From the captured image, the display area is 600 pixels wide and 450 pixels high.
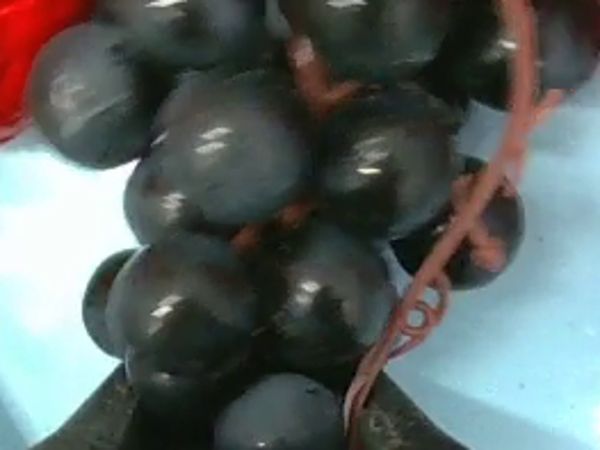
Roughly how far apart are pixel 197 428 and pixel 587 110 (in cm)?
7.3

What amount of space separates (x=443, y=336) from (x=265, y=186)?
56 millimetres

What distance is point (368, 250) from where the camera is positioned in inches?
4.33

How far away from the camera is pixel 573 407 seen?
0.146 metres

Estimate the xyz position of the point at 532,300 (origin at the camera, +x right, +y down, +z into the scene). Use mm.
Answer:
(36, 12, 142)

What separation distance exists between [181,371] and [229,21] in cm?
4.1

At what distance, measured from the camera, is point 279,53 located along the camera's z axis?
0.361 feet

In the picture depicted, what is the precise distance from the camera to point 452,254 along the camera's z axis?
11.5 centimetres

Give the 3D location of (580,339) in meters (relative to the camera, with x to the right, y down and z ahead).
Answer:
(0.044, 0.018, 0.143)

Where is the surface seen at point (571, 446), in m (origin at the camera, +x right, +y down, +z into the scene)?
(0.045, 0.037, 0.147)

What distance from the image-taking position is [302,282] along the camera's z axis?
10.6 cm

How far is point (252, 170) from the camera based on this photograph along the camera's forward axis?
10.1 centimetres

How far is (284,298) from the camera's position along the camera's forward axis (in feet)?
0.351

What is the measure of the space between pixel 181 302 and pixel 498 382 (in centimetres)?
6.6

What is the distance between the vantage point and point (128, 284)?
107 mm

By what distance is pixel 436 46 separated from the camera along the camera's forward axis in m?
0.107

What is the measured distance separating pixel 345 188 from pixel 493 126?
38mm
